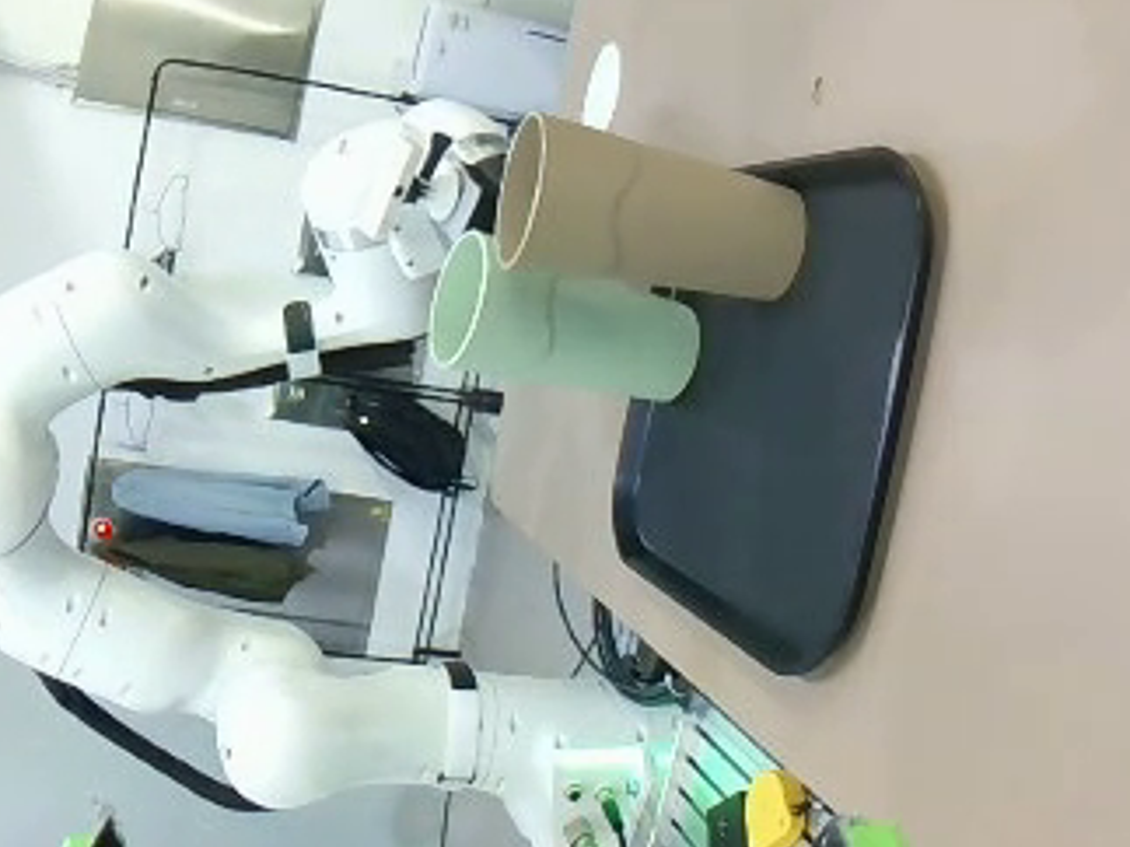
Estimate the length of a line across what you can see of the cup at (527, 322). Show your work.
Real size ≈ 17.2 cm
Edges: (438, 291), (688, 379)
Size in pixels = √((688 − 438)² + (379 − 291)²) = 265 px
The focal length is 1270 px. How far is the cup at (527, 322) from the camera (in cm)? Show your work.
Depth = focal length × real size ÷ size in pixels = 1270 × 17.2 ÷ 265 = 82.4 cm
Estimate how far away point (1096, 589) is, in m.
0.414
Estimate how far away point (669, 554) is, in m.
0.792
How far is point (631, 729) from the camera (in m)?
1.102
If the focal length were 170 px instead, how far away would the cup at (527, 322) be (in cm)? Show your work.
Depth = focal length × real size ÷ size in pixels = 170 × 17.2 ÷ 265 = 11.0 cm
